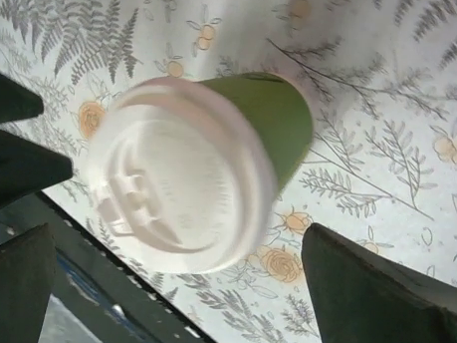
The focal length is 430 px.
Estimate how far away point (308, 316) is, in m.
0.312
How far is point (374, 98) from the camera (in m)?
0.233
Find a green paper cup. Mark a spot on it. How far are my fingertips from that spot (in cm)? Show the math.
Where the fingertips would meet: pixel (177, 232), depth ≈ 14.9 cm
Green paper cup: pixel (198, 147), depth ≈ 16.5 cm
Ahead = object depth - fingertip depth = 16.5 - 14.9 = 1.6 cm
Right of the fingertips ≈ 0.8 cm
Down from the fingertips ≈ -3.1 cm
Straight-line distance = sqrt(ahead^2 + right^2 + down^2) = sqrt(1.6^2 + 0.8^2 + (-3.1)^2) = 3.6 cm
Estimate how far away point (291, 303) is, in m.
0.316
